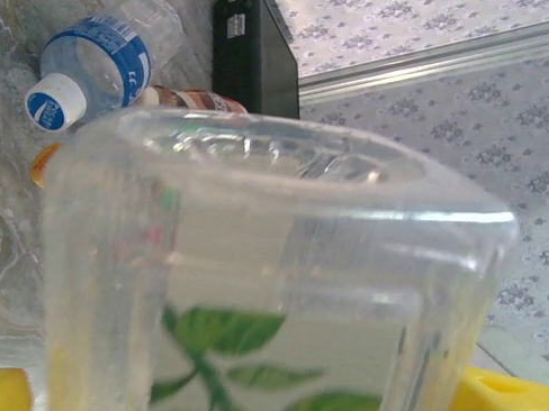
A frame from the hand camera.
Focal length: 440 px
Can you tell me whether the blue-labelled bottle is within 50 cm of the gripper's fingertips in a straight line? -> Yes
camera fixed. does the barcode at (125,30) move left or right to get centred horizontally? -> Right
Would 60 cm of travel straight ahead put the fingertips short of the barcode? -> No
